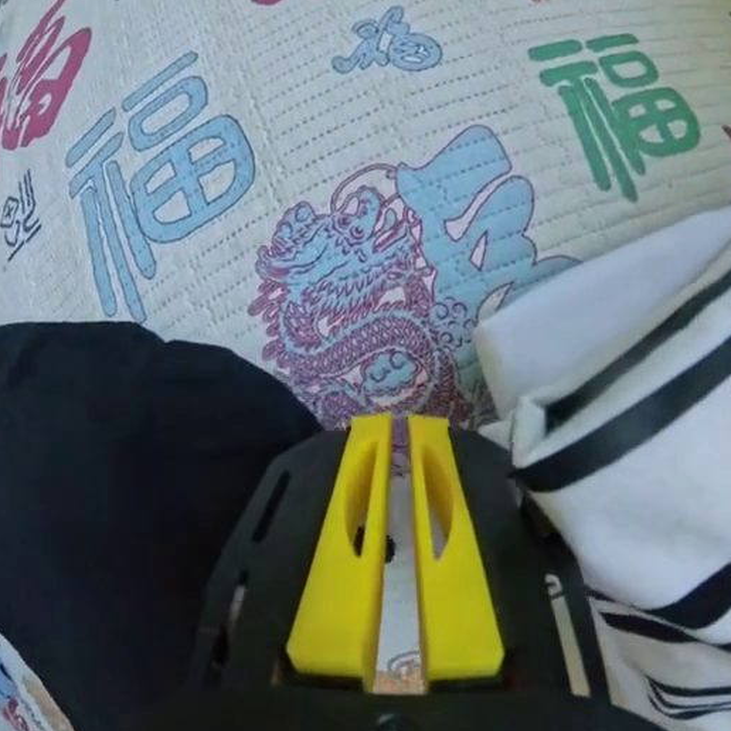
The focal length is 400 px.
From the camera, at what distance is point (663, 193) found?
197 mm

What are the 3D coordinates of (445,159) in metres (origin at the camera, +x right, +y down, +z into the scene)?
(0.044, -0.120, 0.214)

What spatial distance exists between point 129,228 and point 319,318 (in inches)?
6.32

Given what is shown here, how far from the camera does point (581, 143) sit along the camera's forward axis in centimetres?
20.2

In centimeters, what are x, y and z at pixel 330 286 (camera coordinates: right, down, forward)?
(-2.0, -4.5, 23.0)

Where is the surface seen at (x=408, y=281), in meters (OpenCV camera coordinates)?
(0.024, -0.047, 0.222)

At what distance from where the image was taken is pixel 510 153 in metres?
0.209

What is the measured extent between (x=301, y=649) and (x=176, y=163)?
0.292m

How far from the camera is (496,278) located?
0.215 m

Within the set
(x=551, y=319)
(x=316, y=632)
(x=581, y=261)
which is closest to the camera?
(x=316, y=632)

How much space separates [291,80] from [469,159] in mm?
127

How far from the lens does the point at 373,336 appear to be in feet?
0.747

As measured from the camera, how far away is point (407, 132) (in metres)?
0.217

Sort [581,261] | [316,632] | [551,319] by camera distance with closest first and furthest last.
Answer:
[316,632] < [551,319] < [581,261]

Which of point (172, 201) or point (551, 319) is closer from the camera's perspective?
point (551, 319)

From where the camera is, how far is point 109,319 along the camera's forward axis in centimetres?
26.4

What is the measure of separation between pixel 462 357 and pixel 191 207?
0.198m

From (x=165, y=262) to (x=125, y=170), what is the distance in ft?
0.288

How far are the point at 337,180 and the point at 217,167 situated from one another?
0.083m

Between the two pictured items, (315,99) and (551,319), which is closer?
(551,319)

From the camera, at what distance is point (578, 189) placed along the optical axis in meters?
0.205

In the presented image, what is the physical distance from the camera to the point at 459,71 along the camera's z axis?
20.9 cm

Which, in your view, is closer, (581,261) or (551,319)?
(551,319)
